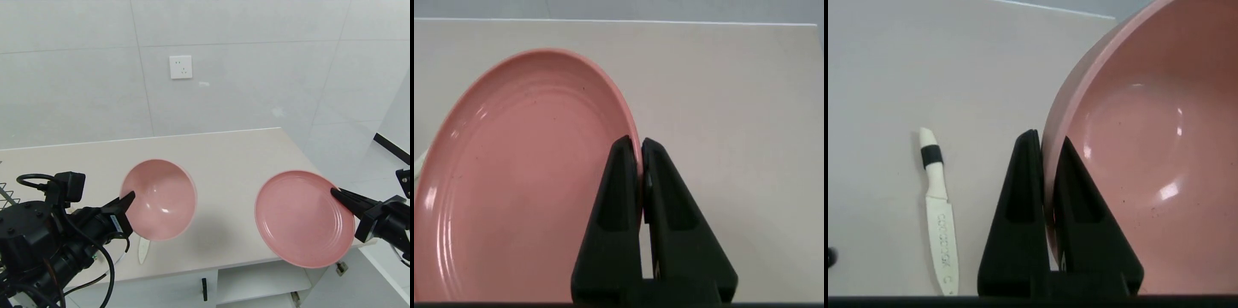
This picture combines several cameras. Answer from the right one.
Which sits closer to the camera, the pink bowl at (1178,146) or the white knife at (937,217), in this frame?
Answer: The pink bowl
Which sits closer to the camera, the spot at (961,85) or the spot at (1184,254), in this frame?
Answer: The spot at (1184,254)
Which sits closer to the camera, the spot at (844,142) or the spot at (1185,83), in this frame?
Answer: The spot at (1185,83)
